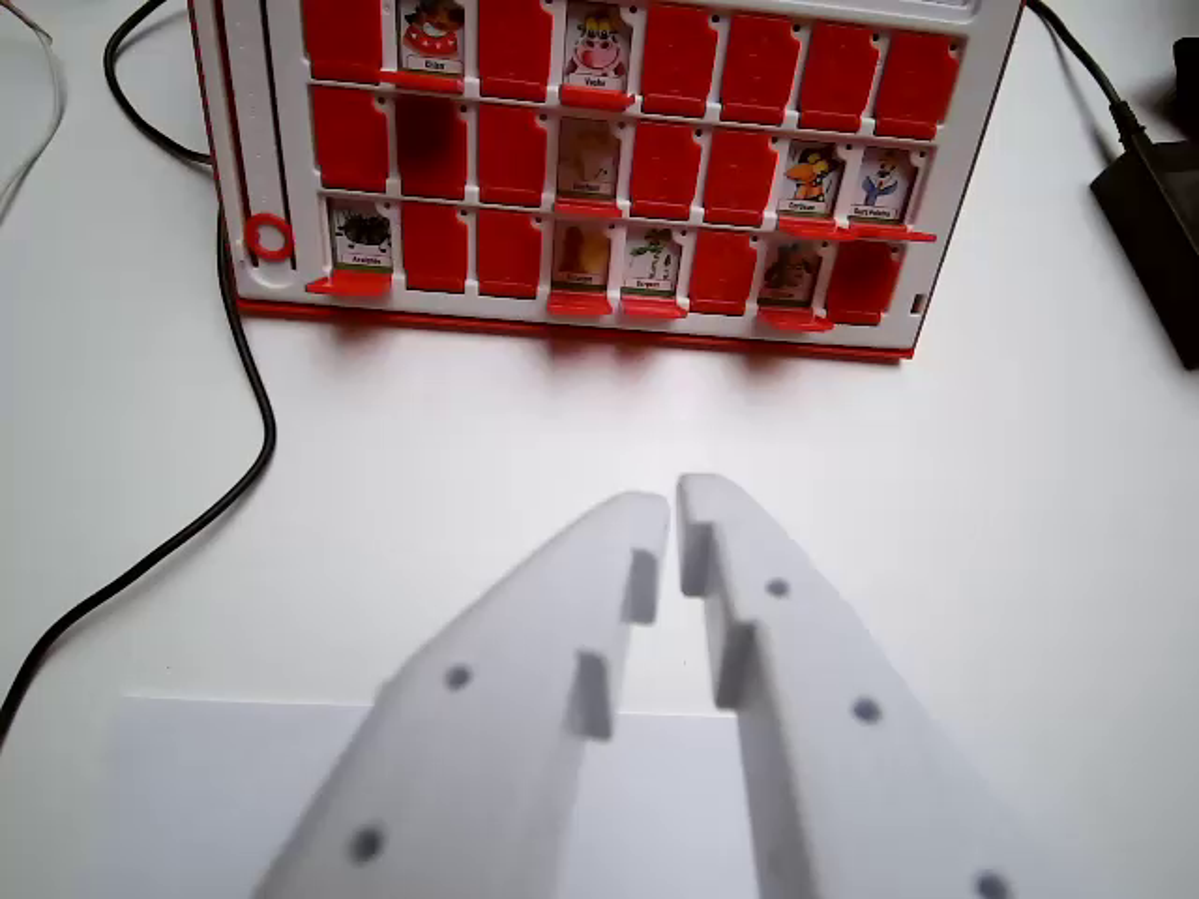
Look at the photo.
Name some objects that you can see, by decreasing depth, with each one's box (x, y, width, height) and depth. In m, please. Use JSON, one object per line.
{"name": "black cable", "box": [1027, 0, 125, 157], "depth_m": 0.354}
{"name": "black power adapter", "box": [1027, 0, 172, 371], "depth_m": 0.340}
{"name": "white cable", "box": [0, 0, 66, 225], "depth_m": 0.302}
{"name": "white paper sheet", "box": [81, 699, 676, 200], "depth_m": 0.227}

